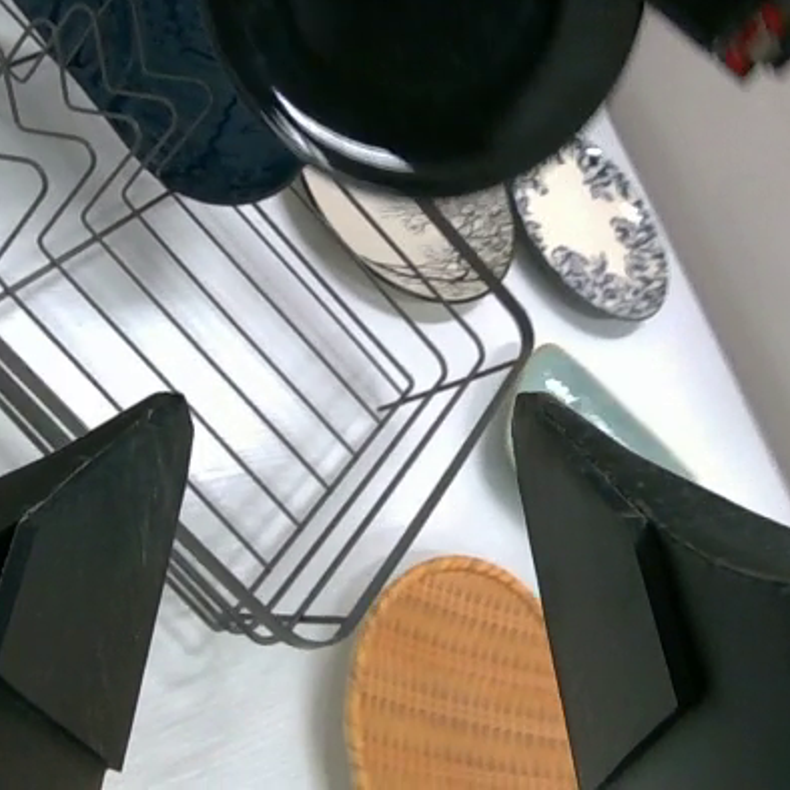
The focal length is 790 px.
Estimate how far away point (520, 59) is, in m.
0.258
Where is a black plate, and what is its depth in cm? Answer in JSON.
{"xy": [420, 37], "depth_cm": 25.1}
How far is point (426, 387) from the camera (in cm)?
54.8
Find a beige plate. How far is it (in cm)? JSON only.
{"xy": [456, 694], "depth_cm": 44.1}
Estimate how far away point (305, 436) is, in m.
0.467
